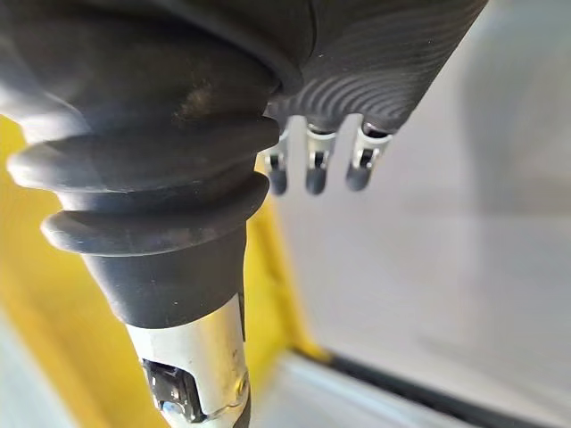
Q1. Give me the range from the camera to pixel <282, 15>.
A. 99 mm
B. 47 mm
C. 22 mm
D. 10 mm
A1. B.

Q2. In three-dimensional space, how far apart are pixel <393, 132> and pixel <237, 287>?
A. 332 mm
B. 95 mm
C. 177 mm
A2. B.

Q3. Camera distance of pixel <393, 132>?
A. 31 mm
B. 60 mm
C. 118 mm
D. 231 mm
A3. C.

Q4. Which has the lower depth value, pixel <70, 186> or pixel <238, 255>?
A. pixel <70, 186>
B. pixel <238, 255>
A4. A.

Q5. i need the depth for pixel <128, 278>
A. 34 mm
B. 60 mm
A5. B.

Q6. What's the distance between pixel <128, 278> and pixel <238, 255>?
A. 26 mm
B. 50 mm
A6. A.

